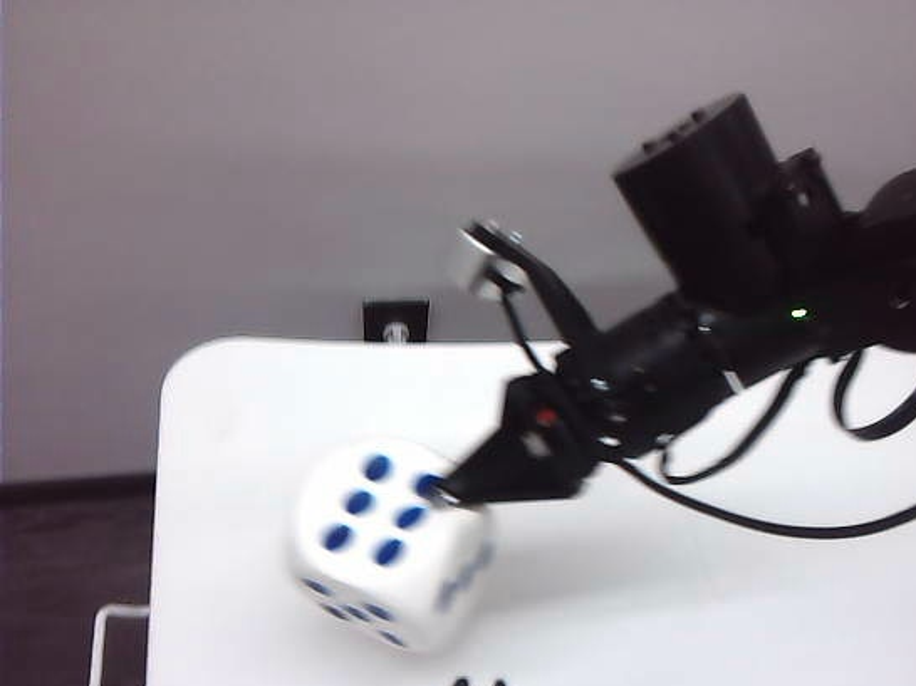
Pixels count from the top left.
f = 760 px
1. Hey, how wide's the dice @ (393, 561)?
Roughly 4.2 in.
